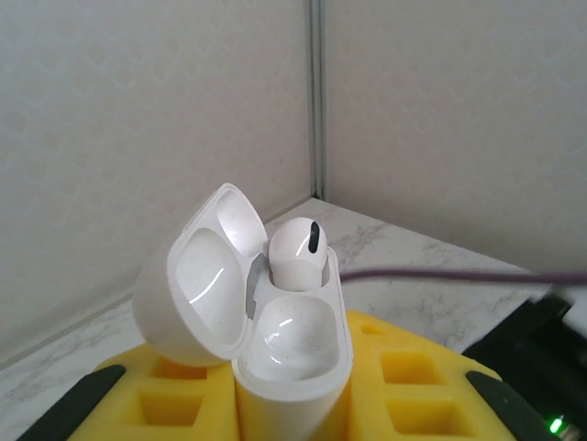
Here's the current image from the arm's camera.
Prompt: Distance from camera: which is greater, the earbud @ x=298, y=250 or the open charging case @ x=295, y=363?
Response: earbud

Prompt: I'm wondering how far the earbud @ x=298, y=250 is from point x=491, y=350. Report lengths in metres.
Response: 0.122

Prompt: Which sits closer to the camera, point x=491, y=350 or point x=257, y=186, in this frame?
Response: point x=491, y=350

Prompt: Give the range difference of point x=66, y=102 relative to point x=337, y=299. Report lengths in metres.
Response: 0.434

